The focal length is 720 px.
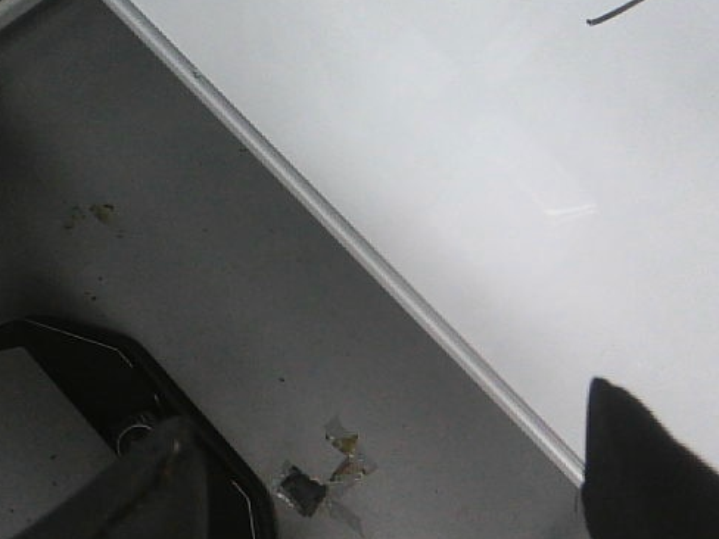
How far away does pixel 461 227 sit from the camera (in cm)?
41.3

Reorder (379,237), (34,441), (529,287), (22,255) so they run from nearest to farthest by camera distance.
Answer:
(529,287) < (379,237) < (34,441) < (22,255)

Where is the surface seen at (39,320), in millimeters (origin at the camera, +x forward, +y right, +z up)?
(1037, -446, -71)

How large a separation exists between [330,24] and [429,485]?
0.827 meters

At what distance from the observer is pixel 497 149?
14.86 inches

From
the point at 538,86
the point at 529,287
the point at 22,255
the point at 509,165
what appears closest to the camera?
the point at 538,86

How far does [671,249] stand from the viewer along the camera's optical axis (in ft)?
1.123

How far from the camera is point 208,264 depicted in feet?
3.785

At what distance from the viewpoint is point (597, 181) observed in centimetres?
35.1

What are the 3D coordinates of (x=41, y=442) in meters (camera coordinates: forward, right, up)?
(0.769, -0.328, -0.179)

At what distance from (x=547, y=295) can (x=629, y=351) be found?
0.052 m

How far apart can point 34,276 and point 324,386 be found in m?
0.474

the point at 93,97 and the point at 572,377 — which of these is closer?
the point at 572,377

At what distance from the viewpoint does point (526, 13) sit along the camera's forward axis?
33.8 cm

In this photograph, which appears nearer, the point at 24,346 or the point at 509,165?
the point at 509,165

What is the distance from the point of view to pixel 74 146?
3.905ft

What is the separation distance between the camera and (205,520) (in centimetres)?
11.5

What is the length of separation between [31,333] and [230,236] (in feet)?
1.064

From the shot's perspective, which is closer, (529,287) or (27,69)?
(529,287)

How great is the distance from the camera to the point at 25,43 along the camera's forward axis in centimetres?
122.5

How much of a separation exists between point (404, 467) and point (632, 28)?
0.876 m

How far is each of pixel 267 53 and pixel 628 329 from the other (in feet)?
0.864

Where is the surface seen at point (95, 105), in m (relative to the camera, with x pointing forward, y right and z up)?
(1.206, -0.430, 0.268)
